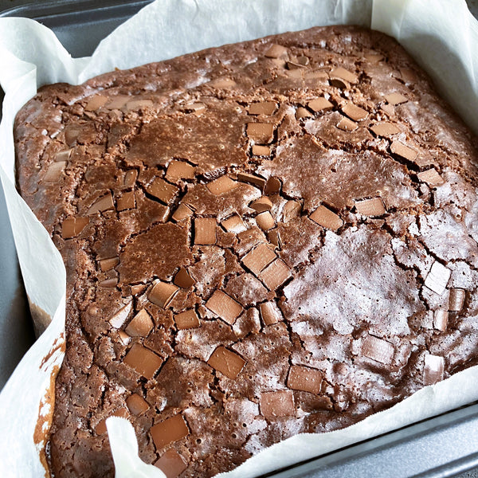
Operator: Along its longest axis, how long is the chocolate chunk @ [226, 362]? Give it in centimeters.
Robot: 1.6
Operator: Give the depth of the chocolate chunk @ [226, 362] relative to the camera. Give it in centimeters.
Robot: 39.5
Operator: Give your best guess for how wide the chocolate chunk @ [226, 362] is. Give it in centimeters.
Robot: 1.1
